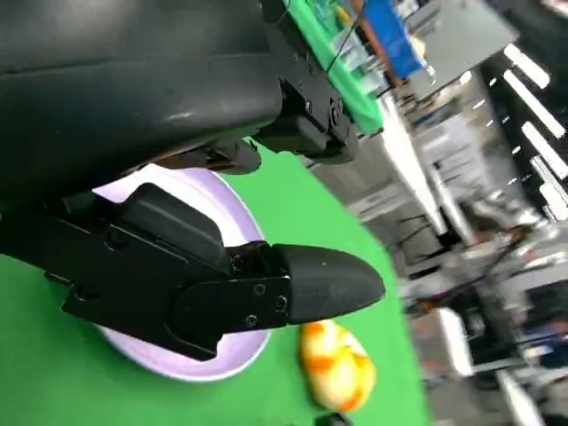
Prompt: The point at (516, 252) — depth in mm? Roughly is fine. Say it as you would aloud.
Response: two thousand two hundred sixty-seven millimetres

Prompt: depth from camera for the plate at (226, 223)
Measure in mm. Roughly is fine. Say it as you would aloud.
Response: three hundred fifty-three millimetres

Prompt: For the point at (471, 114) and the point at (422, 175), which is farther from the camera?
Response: the point at (471, 114)

